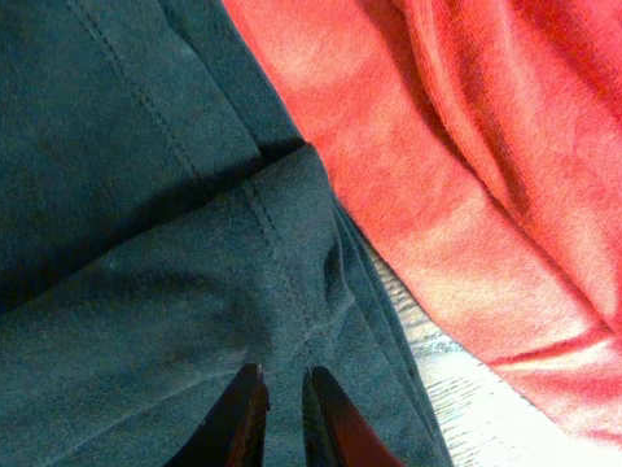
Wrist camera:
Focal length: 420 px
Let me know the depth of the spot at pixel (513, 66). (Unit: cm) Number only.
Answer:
11.4
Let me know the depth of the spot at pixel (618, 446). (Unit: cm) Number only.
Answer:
13.5
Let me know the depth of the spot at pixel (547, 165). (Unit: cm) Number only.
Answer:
11.3
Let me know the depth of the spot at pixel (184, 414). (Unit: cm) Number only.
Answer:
13.4
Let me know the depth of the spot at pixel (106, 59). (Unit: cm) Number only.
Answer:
11.7
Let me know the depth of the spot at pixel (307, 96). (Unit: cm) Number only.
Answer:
12.0
